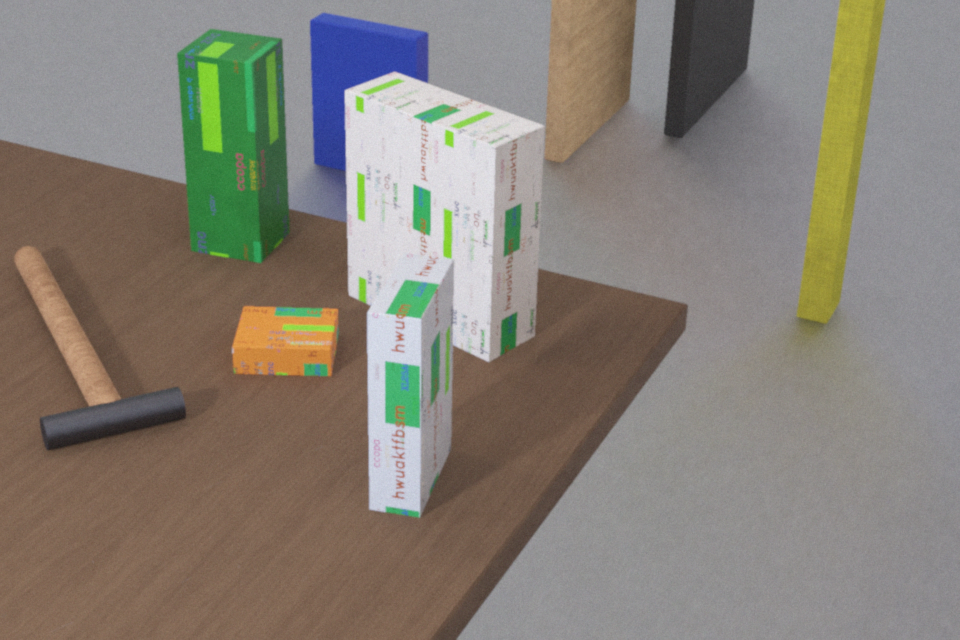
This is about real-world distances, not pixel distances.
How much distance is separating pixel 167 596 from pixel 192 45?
57.2cm

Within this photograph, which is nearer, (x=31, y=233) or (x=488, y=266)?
(x=488, y=266)

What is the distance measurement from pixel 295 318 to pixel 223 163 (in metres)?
0.193

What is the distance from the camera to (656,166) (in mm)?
3946

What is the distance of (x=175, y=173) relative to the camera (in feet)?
12.623

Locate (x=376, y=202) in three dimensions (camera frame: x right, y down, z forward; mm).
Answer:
(-90, -103, 1431)

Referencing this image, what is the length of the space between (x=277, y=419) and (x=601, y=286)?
0.365 metres

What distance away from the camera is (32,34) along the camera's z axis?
182.33 inches

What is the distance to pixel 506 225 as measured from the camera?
1.357 meters

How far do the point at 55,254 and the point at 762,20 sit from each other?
363.9cm

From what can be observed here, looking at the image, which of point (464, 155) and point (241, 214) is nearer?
point (464, 155)

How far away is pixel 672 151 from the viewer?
4.026 metres

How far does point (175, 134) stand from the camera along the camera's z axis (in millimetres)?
4045

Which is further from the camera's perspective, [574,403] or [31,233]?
[31,233]

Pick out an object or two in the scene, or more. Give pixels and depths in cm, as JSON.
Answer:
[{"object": "hammer", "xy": [88, 372], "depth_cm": 133.3}]

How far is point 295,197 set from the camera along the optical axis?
375.0 centimetres

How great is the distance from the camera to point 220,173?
4.991 feet

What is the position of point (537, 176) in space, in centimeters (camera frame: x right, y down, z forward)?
(4.8, -12.0, 136.6)
